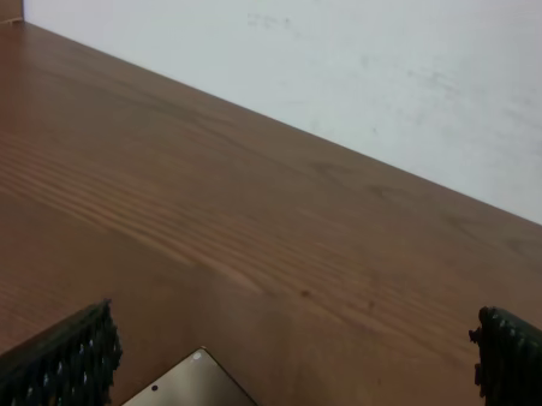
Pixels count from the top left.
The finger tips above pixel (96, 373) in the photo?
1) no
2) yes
2)
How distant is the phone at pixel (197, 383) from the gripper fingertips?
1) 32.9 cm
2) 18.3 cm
2)
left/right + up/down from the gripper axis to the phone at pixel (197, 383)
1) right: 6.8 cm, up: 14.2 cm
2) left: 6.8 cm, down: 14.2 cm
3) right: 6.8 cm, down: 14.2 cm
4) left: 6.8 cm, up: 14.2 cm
2)
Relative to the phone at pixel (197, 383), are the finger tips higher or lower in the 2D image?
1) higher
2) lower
1)
